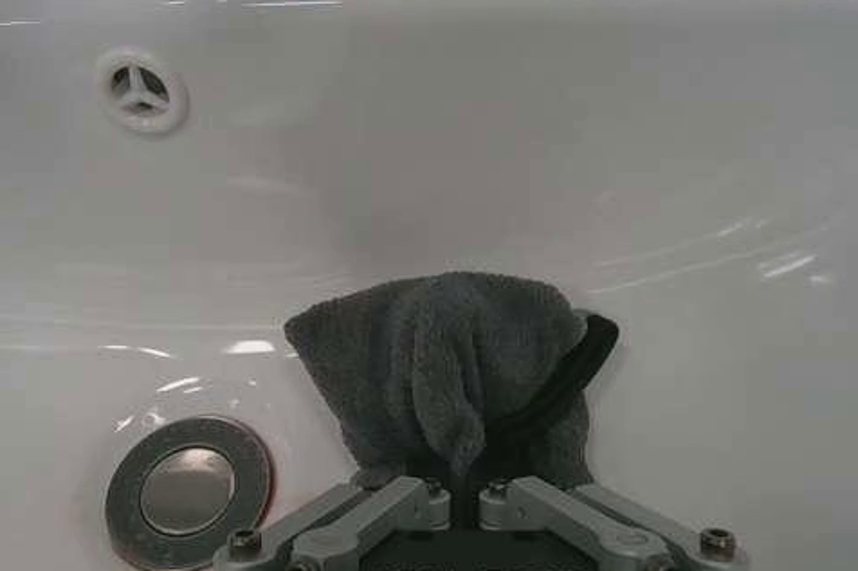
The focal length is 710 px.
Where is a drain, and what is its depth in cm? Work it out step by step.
Location: (143, 90)
Opposite edges: (141, 51), (141, 132)
Span in pixels = 132 - 51 = 81 px
Real span ≈ 2.4 cm
Distance = focal length · real span / span in pixels = 710 · 2.4 / 81 = 21.0 cm
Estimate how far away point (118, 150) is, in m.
0.22
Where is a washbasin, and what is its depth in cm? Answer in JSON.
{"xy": [379, 67], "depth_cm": 20.0}
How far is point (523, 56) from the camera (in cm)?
19.9
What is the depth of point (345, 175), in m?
0.22
